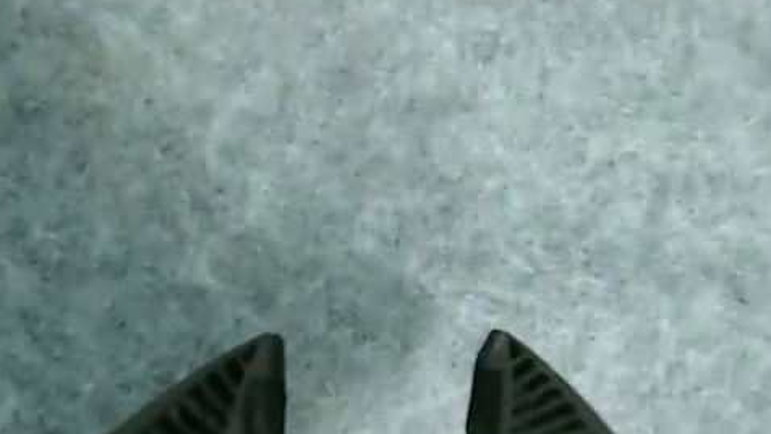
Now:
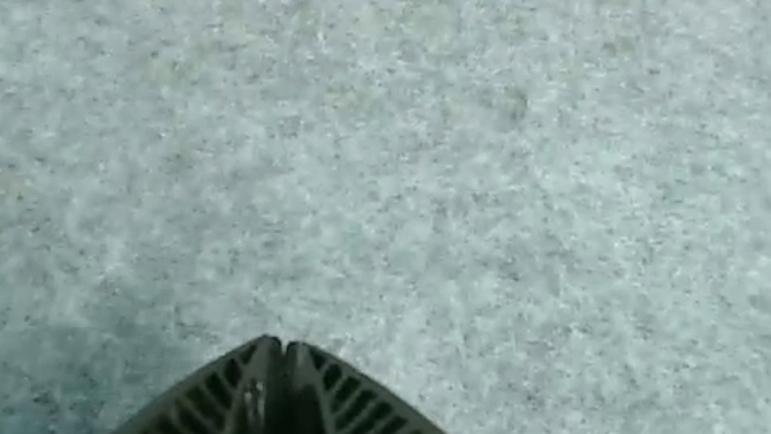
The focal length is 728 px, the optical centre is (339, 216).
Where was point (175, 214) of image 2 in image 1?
[334, 151]
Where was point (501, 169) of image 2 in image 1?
[749, 142]
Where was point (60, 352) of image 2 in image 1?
[187, 321]
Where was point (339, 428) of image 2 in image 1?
on the gripper
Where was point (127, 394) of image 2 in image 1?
hidden
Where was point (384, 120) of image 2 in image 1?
[608, 51]
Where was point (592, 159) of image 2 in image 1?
out of view
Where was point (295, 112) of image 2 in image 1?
[496, 25]
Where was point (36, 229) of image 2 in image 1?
[167, 147]
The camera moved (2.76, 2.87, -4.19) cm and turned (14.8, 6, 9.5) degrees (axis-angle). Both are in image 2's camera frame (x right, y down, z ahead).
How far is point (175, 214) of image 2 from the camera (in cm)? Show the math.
In image 1: (334, 151)
Lens distortion: small
Without the rotation = (334, 151) rotated by (-14.8, -6, -9.5) degrees = (262, 348)
Shift in y = 348 - 214 = 134 px
Pixels from centre = 348 - 216 = 132 px
Depth = (focal length * move down - pixels from centre * move ahead) / shift = (728 * 2.87 - 132 * (-4.19)) / 134 = (2089.36 - (-553.08)) / 134 = 2642.44 / 134 = 19.7 cm
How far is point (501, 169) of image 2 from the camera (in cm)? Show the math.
In image 1: (749, 142)
Lens distortion: small
Without the rotation = (749, 142) rotated by (-14.8, -6, -9.5) degrees = (651, 272)
Shift in x = 651 - 501 = 150 px
Pixels from centre = 651 - 339 = 312 px
Depth = (focal length * move right - pixels from centre * move ahead) / shift = (728 * 2.76 - 312 * (-4.19)) / 150 = (2009.28 - (-1307.28)) / 150 = 3316.56 / 150 = 22.1 cm
